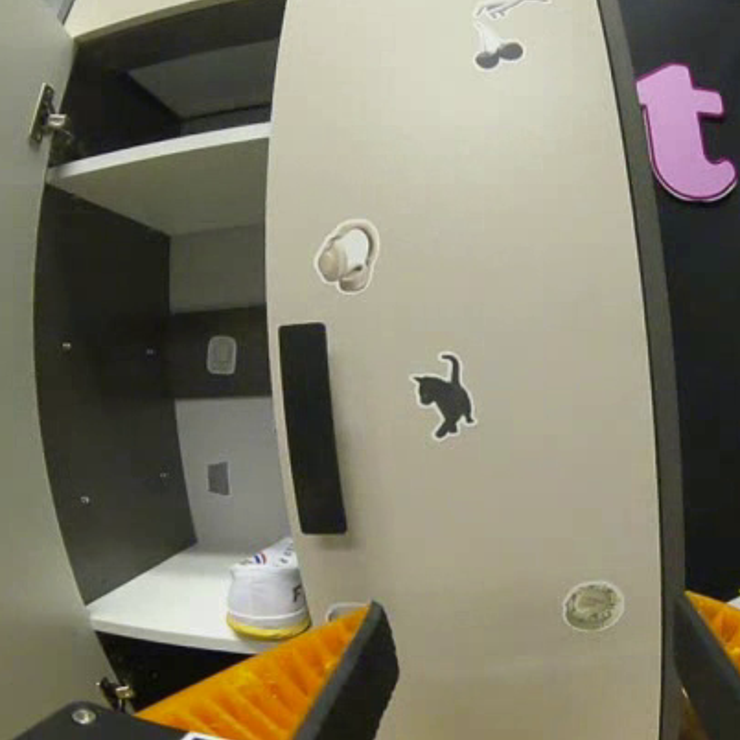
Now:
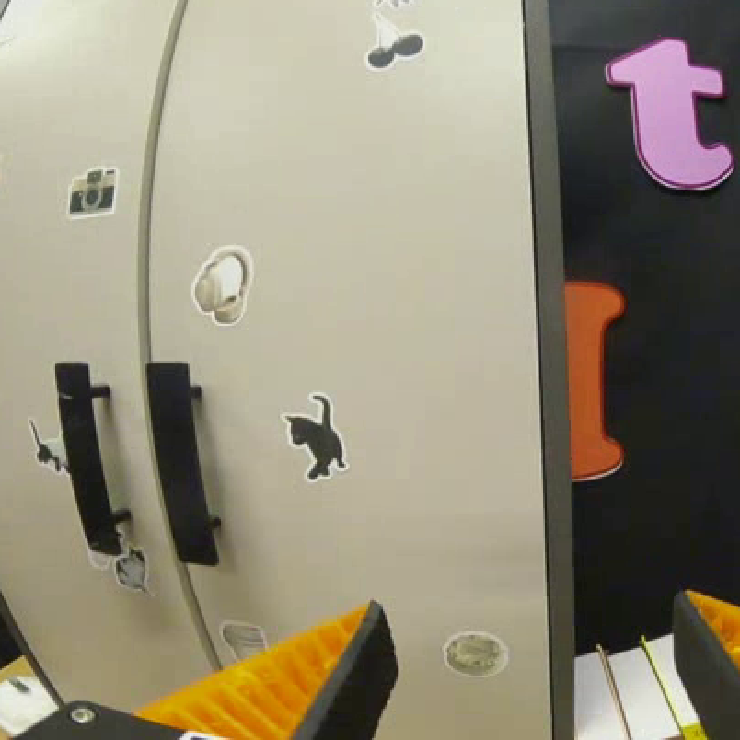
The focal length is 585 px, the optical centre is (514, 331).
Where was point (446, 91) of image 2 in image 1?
[546, 91]
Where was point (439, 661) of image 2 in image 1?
[556, 617]
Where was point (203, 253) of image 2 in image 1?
[327, 226]
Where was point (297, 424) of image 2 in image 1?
[425, 383]
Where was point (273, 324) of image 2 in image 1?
[398, 292]
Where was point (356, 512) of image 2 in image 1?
[483, 467]
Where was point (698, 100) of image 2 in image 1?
[702, 119]
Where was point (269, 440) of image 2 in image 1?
[397, 401]
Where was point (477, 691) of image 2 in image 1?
[590, 647]
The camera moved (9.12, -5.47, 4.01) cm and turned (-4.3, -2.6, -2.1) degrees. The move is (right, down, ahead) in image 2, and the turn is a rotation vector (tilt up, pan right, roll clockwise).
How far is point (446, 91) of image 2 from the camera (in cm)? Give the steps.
Match in image 1: (546, 91)
Lens distortion: too large to triangulate
Estimated depth ~ 33.5 cm
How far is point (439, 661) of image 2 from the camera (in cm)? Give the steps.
Match in image 1: (556, 617)
Lens distortion: too large to triangulate
Estimated depth ~ 34.2 cm
